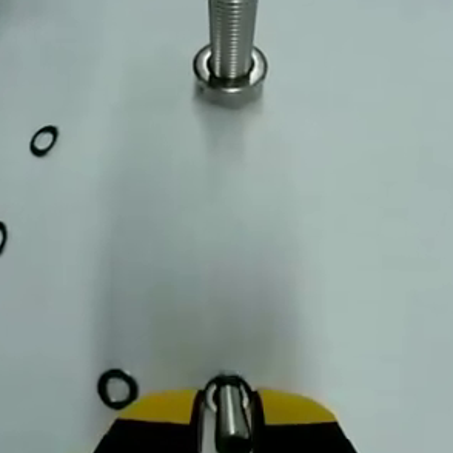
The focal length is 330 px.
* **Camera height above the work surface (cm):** 14
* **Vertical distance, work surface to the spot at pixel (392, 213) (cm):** 0
